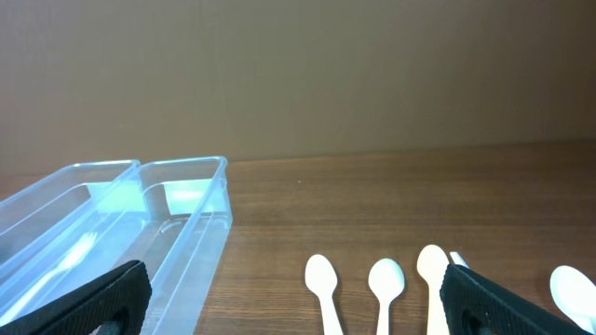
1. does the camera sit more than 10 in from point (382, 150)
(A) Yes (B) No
(A) Yes
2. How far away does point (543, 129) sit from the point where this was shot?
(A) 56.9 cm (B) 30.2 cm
(A) 56.9 cm
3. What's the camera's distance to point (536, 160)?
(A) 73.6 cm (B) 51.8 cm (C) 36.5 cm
(B) 51.8 cm
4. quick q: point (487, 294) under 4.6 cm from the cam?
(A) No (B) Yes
(A) No
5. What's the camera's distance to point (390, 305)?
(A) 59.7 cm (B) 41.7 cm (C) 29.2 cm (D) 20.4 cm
(C) 29.2 cm
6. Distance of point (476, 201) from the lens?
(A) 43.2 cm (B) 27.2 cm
(A) 43.2 cm
